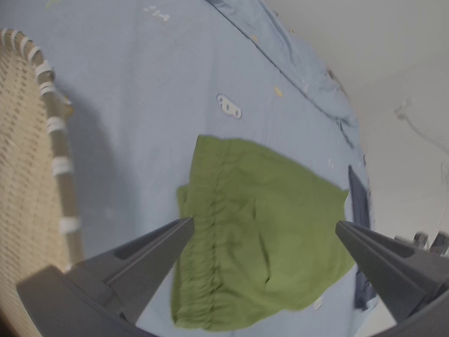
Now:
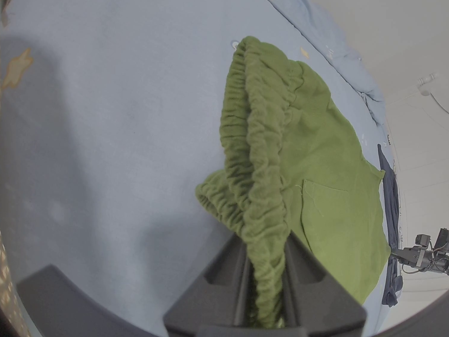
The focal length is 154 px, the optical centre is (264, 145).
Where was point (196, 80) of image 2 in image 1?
[192, 132]
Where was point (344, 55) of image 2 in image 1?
[319, 88]
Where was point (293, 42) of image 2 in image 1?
[270, 84]
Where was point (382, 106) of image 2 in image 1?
[356, 130]
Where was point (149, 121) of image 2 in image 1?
[165, 162]
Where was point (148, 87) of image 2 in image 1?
[163, 139]
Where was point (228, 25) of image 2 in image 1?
[215, 80]
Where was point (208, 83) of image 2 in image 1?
[200, 134]
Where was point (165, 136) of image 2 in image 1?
[175, 170]
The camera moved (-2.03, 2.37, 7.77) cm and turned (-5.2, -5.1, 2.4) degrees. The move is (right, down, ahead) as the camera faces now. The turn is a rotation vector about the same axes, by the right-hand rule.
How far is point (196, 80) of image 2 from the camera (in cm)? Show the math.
In image 1: (192, 132)
Lens distortion: too large to triangulate
Depth ≈ 11.8 cm
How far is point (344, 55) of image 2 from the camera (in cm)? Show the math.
In image 1: (319, 88)
Lens distortion: too large to triangulate
Depth ≈ 45.2 cm
